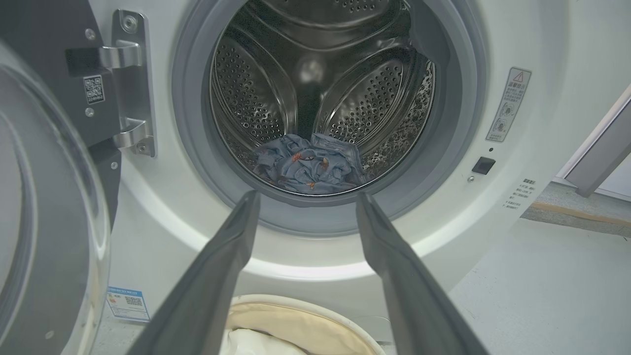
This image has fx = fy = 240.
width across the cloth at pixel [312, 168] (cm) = 9.3
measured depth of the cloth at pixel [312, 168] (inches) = 16.5
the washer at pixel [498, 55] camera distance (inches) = 9.2
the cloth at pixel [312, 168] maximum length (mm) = 190
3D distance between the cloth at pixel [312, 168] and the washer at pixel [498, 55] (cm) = 28.6
